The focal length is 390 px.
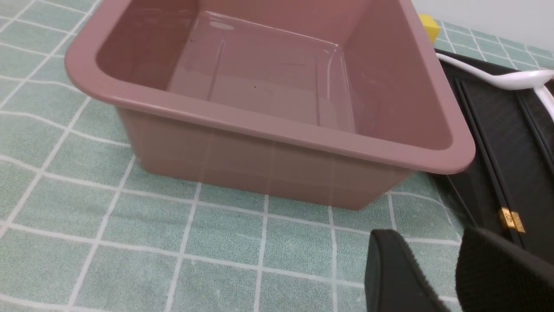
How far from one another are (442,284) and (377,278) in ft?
0.630

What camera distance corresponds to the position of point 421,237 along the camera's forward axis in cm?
28.3

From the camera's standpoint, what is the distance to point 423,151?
0.691ft

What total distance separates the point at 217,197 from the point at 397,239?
173mm

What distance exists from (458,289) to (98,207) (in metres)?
0.202

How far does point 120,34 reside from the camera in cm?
22.5

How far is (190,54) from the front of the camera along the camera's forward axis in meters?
0.364

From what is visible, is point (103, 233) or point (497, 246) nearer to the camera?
point (497, 246)

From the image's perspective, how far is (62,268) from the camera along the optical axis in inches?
8.15

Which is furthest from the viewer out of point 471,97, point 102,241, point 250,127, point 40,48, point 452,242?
point 471,97

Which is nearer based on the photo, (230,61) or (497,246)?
(497,246)

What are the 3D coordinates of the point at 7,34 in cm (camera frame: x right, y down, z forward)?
(-22.5, -10.5, 32.4)

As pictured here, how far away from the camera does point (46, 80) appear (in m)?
0.297

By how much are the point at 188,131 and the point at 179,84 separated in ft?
0.455

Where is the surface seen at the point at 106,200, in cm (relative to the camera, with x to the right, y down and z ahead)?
(-10.6, 2.4, 24.0)

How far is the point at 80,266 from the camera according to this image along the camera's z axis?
0.210 m

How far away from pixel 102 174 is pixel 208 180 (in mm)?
67

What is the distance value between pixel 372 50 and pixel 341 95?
0.051 metres

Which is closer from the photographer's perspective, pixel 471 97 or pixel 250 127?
pixel 250 127

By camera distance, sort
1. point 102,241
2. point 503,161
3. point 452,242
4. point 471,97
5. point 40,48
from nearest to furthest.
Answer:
point 102,241 < point 452,242 < point 40,48 < point 503,161 < point 471,97

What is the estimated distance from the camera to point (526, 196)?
1.119 ft

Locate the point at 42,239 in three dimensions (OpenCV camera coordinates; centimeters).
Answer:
(-12.9, 4.3, 21.4)

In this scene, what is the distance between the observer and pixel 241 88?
0.351m
